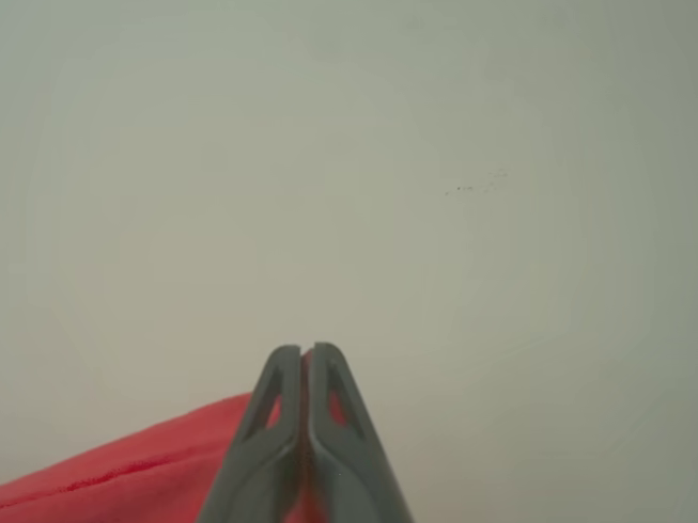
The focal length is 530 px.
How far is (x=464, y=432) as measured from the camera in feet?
0.83

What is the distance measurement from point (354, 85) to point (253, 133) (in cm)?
6.0

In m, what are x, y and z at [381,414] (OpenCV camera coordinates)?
(0.017, 0.080, 0.265)

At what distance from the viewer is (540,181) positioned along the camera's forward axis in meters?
0.27

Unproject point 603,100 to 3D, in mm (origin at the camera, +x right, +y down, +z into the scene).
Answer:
(123, -77, 272)

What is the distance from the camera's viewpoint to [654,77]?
264 millimetres

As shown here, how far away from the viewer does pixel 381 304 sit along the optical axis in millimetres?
284

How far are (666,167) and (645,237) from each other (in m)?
0.04

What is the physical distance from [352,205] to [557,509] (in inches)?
7.32

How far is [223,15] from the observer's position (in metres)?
0.30

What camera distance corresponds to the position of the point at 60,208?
13.71 inches

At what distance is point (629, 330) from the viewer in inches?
9.30

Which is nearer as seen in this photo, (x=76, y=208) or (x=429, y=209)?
(x=429, y=209)

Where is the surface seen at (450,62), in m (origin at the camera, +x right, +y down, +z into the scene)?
(0.049, -0.096, 0.275)

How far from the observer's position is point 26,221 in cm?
35.7

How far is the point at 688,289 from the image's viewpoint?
0.23 m

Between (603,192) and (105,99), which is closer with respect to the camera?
(603,192)

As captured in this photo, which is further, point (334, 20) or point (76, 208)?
point (76, 208)

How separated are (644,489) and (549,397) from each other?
62mm

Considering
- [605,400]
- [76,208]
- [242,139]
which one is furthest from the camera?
[76,208]

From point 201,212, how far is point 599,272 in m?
0.22

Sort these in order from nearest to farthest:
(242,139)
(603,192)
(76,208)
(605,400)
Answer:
(605,400) < (603,192) < (242,139) < (76,208)

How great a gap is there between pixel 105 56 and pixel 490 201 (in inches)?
9.40
